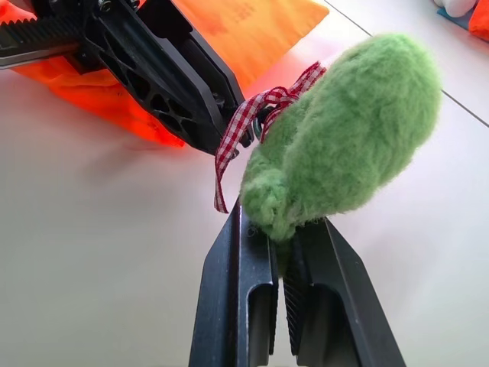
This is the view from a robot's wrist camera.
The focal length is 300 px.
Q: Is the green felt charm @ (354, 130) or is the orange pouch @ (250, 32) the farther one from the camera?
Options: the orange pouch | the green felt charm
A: the orange pouch
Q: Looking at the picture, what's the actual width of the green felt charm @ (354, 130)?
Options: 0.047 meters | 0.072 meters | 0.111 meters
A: 0.047 meters
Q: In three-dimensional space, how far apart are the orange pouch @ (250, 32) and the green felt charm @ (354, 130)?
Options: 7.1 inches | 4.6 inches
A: 7.1 inches
